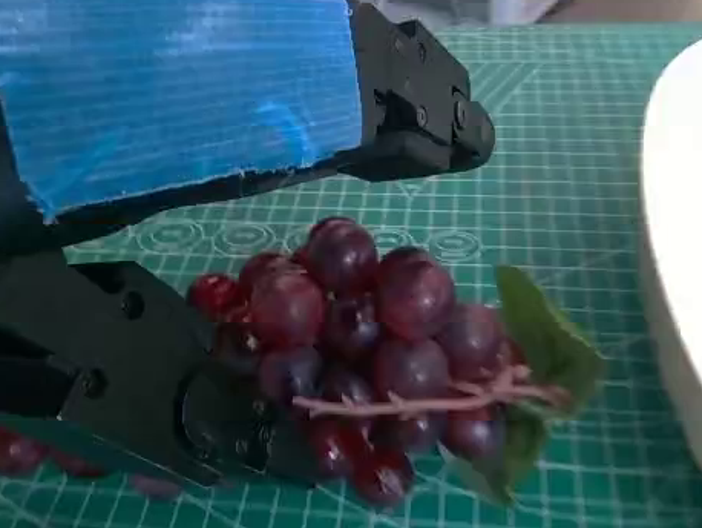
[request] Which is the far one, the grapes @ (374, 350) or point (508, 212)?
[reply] point (508, 212)
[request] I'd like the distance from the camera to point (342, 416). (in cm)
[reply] 13.6 cm
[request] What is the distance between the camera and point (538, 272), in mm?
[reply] 222 mm
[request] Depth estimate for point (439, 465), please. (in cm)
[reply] 17.2 cm
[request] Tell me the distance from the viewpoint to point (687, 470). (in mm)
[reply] 164 mm
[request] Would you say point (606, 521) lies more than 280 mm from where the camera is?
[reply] no
